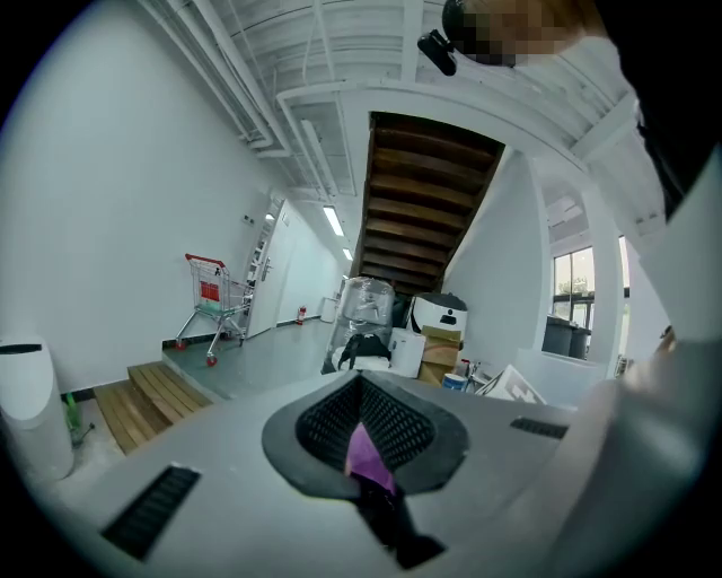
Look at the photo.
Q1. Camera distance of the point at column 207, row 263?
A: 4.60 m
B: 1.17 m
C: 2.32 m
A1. B

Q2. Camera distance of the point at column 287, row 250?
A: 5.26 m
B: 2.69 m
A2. B

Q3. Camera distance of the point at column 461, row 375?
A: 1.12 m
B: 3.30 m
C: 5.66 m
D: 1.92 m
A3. A

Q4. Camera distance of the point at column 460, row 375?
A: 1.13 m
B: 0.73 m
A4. A

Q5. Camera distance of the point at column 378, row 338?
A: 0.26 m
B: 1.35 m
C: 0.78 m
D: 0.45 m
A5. B

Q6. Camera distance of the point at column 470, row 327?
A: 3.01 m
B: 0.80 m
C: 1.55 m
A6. C

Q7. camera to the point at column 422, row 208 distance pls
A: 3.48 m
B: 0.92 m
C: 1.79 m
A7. C

